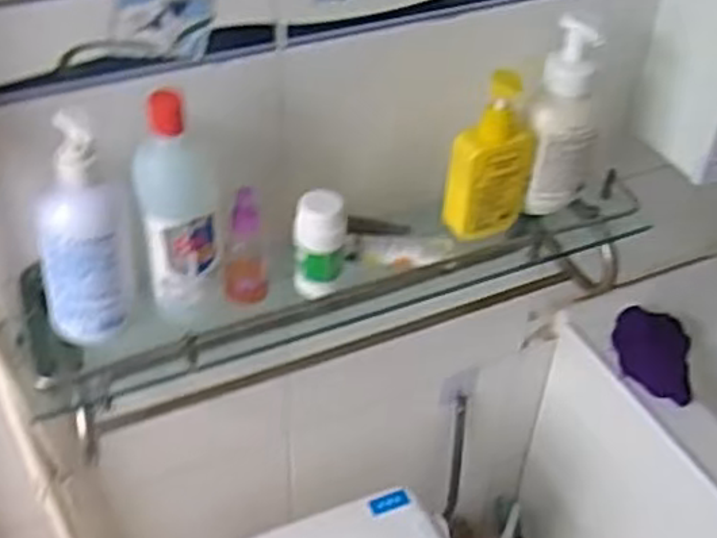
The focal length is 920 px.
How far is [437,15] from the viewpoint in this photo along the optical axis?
2.657 feet

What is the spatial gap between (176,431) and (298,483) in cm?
20.6

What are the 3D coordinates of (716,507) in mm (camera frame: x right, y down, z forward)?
(406, 271, 1035)

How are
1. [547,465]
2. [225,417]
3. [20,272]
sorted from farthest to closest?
[547,465] → [225,417] → [20,272]

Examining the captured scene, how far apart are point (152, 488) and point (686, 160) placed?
0.69 m

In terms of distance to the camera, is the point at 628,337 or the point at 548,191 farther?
the point at 628,337

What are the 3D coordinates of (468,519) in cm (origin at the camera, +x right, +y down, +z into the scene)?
(17.6, 40.1, 145.6)

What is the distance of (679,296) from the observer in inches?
48.83

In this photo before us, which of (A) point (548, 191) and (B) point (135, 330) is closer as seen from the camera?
(B) point (135, 330)

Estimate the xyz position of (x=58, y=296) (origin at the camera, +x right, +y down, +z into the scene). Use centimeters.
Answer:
(-23.5, 2.2, 71.7)

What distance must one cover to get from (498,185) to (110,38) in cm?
36.0

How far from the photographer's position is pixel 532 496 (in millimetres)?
1446

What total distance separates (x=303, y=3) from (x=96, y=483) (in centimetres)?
58.0

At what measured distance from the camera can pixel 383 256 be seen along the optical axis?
82.3 centimetres

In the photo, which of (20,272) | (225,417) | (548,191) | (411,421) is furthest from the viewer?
(411,421)

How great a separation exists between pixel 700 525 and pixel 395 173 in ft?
1.84

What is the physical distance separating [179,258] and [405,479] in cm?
63.3

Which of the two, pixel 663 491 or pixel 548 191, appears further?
pixel 663 491

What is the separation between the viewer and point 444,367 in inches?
45.85

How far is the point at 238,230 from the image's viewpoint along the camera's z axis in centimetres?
75.4

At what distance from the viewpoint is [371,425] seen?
1173 millimetres

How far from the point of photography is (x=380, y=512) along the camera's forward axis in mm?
1018

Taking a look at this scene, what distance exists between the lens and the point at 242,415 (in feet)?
3.52
